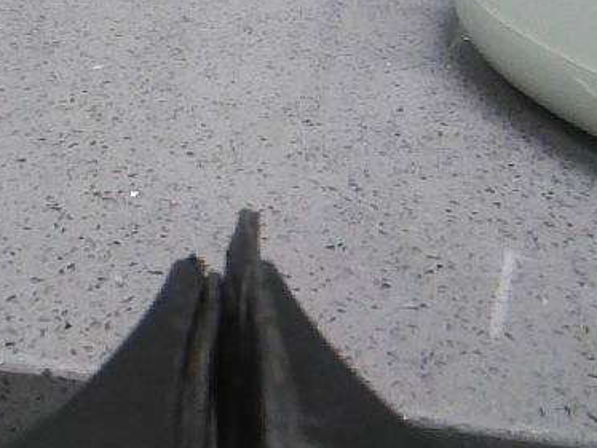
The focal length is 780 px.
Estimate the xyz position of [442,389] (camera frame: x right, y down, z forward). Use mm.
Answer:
(33, 38, 191)

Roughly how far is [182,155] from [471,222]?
9.4 centimetres

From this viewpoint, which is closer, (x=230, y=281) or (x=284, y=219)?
(x=230, y=281)

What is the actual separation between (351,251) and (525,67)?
0.365 ft

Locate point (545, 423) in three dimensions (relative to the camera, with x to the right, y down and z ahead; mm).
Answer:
(55, 44, 189)

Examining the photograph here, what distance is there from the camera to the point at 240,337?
4.43 inches

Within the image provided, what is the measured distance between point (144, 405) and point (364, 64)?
0.27 metres

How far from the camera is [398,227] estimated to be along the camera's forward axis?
0.24m

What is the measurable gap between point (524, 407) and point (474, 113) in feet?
0.48

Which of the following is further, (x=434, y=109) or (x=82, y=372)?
(x=434, y=109)

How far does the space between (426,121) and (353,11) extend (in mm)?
110

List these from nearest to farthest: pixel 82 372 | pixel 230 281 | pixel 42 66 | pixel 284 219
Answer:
pixel 230 281, pixel 82 372, pixel 284 219, pixel 42 66

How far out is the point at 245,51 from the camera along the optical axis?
1.079 feet

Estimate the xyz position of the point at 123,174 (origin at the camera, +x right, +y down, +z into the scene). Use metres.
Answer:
(-0.055, -0.015, 0.242)

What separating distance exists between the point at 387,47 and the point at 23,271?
210mm

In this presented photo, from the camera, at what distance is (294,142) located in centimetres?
27.2

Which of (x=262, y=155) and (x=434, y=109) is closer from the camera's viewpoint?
(x=262, y=155)

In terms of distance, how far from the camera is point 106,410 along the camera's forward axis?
0.246 feet

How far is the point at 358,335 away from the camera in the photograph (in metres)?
0.20

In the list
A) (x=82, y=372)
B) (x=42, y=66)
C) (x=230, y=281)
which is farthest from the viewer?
(x=42, y=66)

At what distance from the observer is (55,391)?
180 millimetres

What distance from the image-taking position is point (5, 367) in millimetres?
177

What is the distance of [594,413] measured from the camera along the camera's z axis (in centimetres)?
19.4
